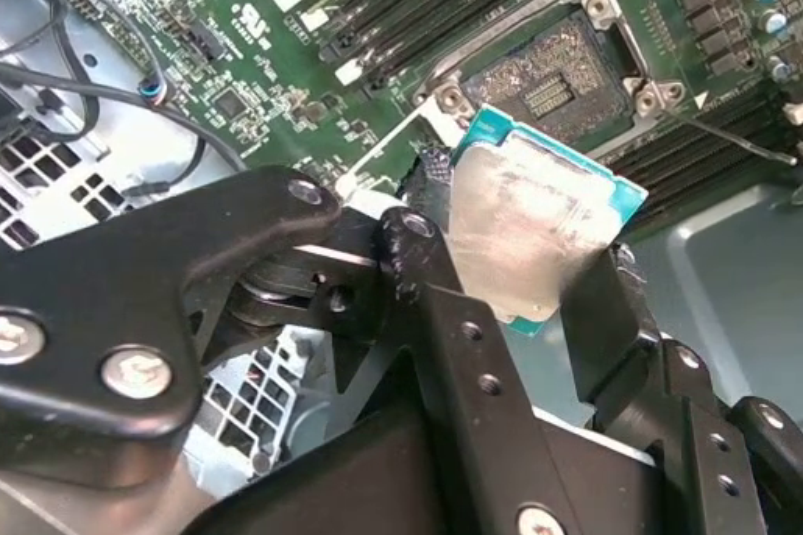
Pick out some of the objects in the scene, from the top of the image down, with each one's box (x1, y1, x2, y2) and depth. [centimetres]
1. black cable: [42, 23, 101, 143]; 26.2 cm
2. black cable: [123, 137, 207, 198]; 30.3 cm

